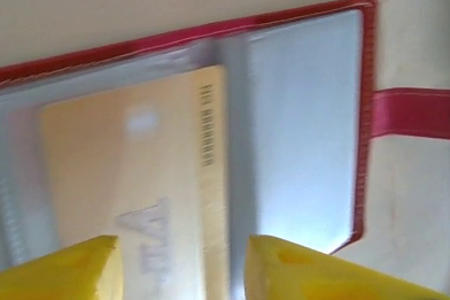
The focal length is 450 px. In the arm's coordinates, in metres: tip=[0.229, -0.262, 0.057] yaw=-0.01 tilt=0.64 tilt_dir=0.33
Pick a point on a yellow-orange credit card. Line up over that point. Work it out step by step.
Yellow-orange credit card: pixel (140, 171)
Where the gripper would land: (112, 197)
Gap right in the image: about 0.008 m
Gap up in the image: about 0.005 m
Image right, in the arm's axes = (cos(yaw), sin(yaw)) = (cos(-0.01), sin(-0.01)) = (1.000, -0.010)
Image up, in the arm's axes = (-sin(yaw), cos(yaw)) = (0.010, 1.000)
Move = gap right * image right + gap up * image up = 0.008 * (1.000, -0.010) + 0.005 * (0.010, 1.000) = (0.008, 0.005) m
Goal = tip + move = (0.229, -0.262) + (0.008, 0.005) = (0.237, -0.257) m
Length of the move = sqrt(0.008^2 + 0.005^2) = 0.009 m
Lined up before moving (within 0.02 m)? 0.009 < 0.02, so yes
